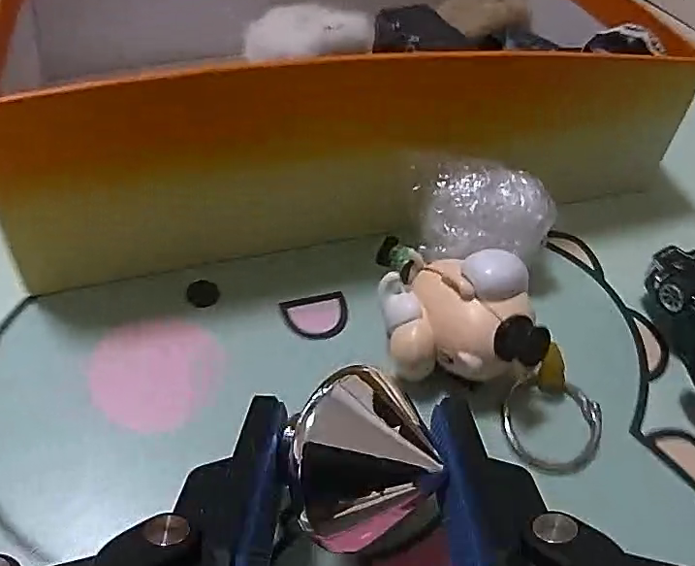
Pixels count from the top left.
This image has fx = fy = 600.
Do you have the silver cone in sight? yes
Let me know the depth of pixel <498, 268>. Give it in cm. 14.4 cm
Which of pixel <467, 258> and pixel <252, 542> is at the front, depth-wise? pixel <252, 542>
